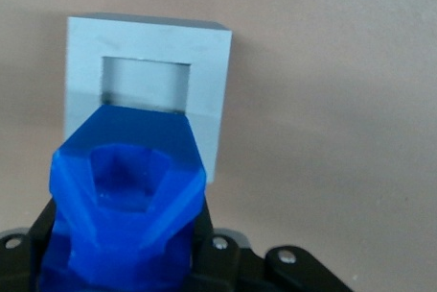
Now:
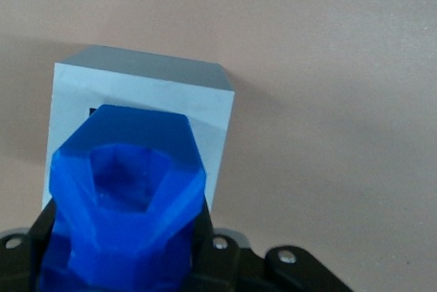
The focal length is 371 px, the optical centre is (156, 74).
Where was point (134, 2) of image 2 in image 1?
out of view
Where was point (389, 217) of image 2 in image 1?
[386, 156]
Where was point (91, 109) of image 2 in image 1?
[104, 58]
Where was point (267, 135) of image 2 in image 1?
[267, 86]
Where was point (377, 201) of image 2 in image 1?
[374, 141]
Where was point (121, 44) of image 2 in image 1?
[125, 10]
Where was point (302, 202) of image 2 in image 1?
[304, 147]
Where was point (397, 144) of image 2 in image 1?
[388, 85]
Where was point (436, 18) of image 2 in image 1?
out of view
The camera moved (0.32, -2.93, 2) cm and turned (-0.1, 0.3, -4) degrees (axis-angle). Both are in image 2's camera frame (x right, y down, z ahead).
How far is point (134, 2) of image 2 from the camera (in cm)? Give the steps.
Match in image 1: out of view, so can't triangulate
Depth ≈ 25.3 cm
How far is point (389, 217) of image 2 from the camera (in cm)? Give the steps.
Match in image 1: (386, 156)
Lens distortion: small
With the camera's turn undone = (386, 156) rotated by (0.1, -0.3, 4) degrees = (377, 171)
Shift in y = 171 - 217 = -46 px
Pixels from centre = 171 - 74 = 97 px
Depth = (focal length × move down - pixels from centre × move ahead) / shift = (371 × (-2.93) - 97 × 2) / (-46) = (-1087.03 - 194) / (-46) = -1281.03 / (-46) = 27.8 cm
